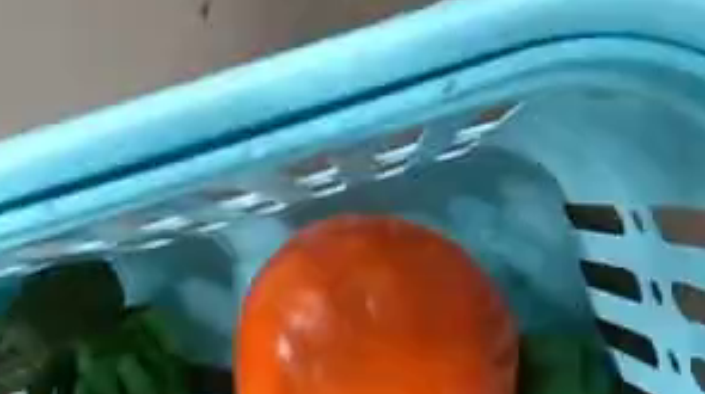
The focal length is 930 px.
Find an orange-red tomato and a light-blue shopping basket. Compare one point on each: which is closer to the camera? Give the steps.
Orange-red tomato: pixel (378, 342), depth ≈ 20.4 cm
Light-blue shopping basket: pixel (660, 165), depth ≈ 17.5 cm
Depths: 17.5 < 20.4
Answer: light-blue shopping basket
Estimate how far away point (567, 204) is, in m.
0.257
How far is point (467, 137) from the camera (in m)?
0.213
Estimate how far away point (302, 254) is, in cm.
21.5
